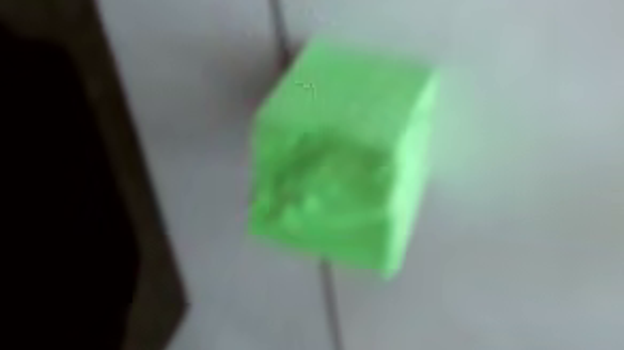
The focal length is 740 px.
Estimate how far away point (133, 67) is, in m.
0.171
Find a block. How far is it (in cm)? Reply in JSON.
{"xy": [338, 152], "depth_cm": 12.7}
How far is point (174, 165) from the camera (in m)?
0.183
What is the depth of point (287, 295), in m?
0.194
